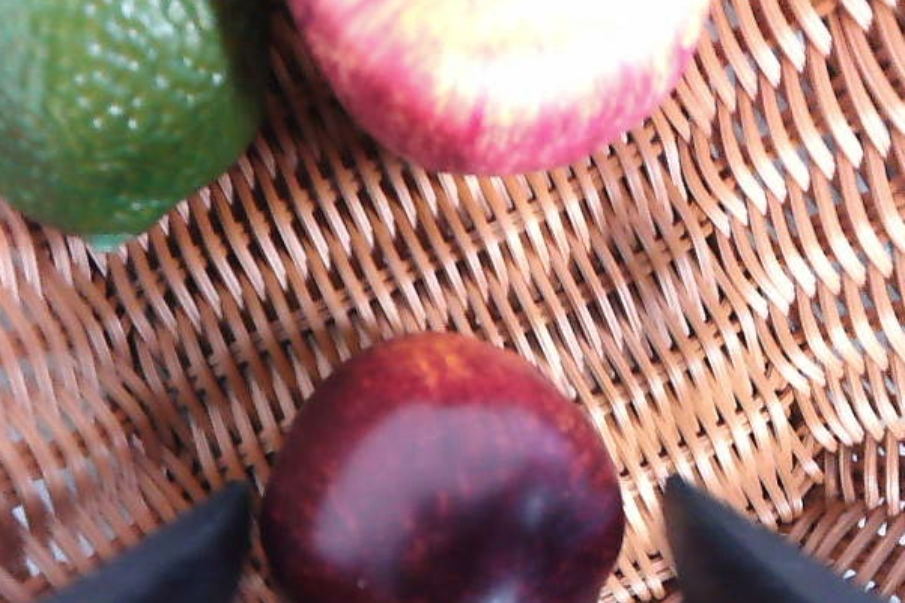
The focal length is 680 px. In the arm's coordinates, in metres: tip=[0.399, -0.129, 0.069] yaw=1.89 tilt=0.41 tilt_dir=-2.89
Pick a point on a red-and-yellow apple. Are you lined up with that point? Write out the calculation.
Red-and-yellow apple: at (493, 53)
Going straight down, the gripper lands at: (464, 495)
Offset right in the image ≈ 0.004 m
Offset up in the image ≈ 0.065 m
Image right, in the arm's axes = (cos(yaw), sin(yaw)) = (cos(1.89), sin(1.89)) = (-0.314, 0.949)
Image up, in the arm's axes = (-sin(yaw), cos(yaw)) = (-0.949, -0.314)
Move = offset right * image right + offset up * image up = 0.004 * (-0.314, 0.949) + 0.065 * (-0.949, -0.314) = (-0.063, -0.017) m
Goal = tip + move = (0.399, -0.129) + (-0.063, -0.017) = (0.336, -0.146) m
Distance to move = sqrt((-0.063)^2 + (-0.017)^2) = 0.065 m
Lined up (within 0.02 m)? 0.065 >= 0.02, so no
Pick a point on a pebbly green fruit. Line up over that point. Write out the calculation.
Pebbly green fruit: at (93, 90)
Going straight down, the gripper lands at: (464, 495)
Offset right in the image ≈ -0.056 m
Offset up in the image ≈ 0.065 m
Image right, in the arm's axes = (cos(yaw), sin(yaw)) = (cos(1.89), sin(1.89)) = (-0.314, 0.949)
Image up, in the arm's axes = (-sin(yaw), cos(yaw)) = (-0.949, -0.314)
Move = offset right * image right + offset up * image up = -0.056 * (-0.314, 0.949) + 0.065 * (-0.949, -0.314) = (-0.044, -0.074) m
Goal = tip + move = (0.399, -0.129) + (-0.044, -0.074) = (0.355, -0.203) m
Distance to move = sqrt((-0.044)^2 + (-0.074)^2) = 0.086 m
Lined up before moving (within 0.02 m)? 0.086 >= 0.02, so no
